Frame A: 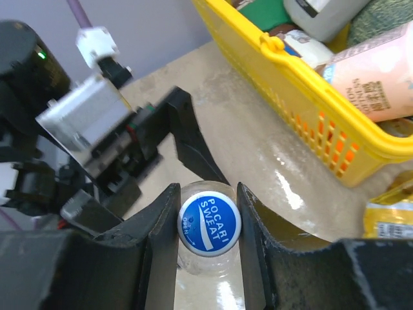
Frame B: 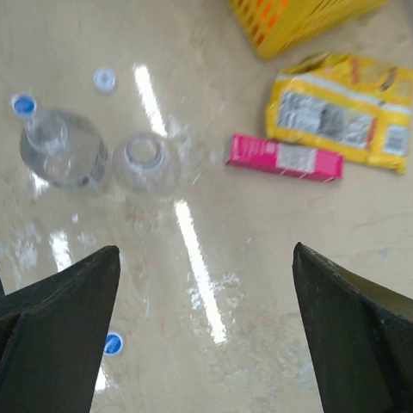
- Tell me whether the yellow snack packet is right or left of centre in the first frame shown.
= right
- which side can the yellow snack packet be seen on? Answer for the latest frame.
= right
